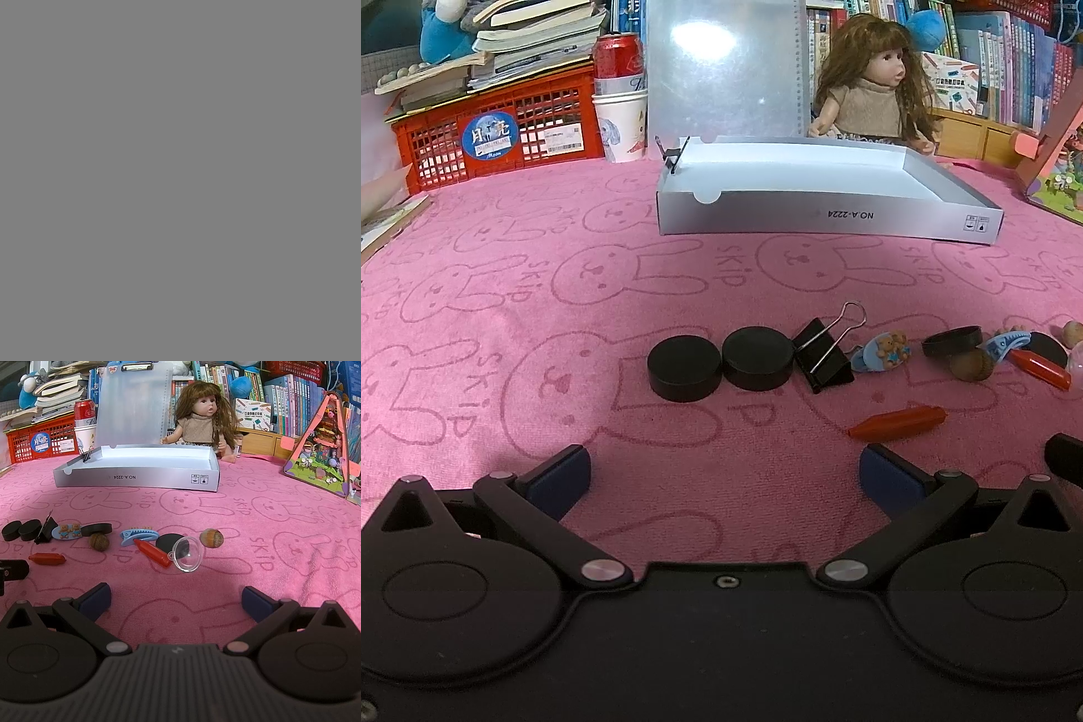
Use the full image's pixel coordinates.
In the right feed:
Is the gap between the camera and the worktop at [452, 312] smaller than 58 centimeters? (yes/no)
Yes

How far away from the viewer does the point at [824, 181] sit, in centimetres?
40.4 centimeters

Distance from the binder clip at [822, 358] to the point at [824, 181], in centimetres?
29.7 centimeters

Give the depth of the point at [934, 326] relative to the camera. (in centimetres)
22.0 centimeters

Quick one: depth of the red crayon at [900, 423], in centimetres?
16.1 centimeters

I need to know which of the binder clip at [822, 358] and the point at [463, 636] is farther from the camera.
The binder clip at [822, 358]

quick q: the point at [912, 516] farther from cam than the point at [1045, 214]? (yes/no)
No

